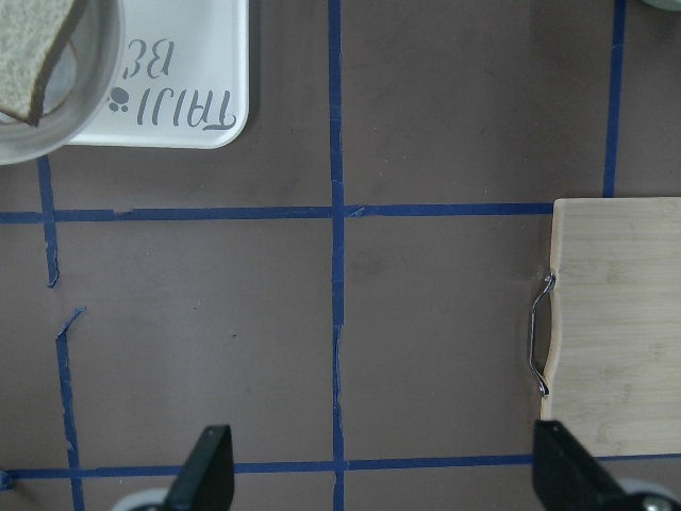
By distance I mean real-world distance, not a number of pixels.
<question>Judging from the image, how far is the spot at column 309, row 376 from the spot at column 118, row 417? Tell me briefly.</question>
<answer>0.18 m or so.</answer>
<question>Judging from the image, how far is the spot at column 612, row 492 from the spot at column 464, row 289? Tell me briefly.</question>
<answer>0.33 m or so.</answer>
<question>Judging from the image, how far is the spot at column 419, row 45 from the spot at column 544, row 455? Tell me briefly.</question>
<answer>0.35 m or so.</answer>
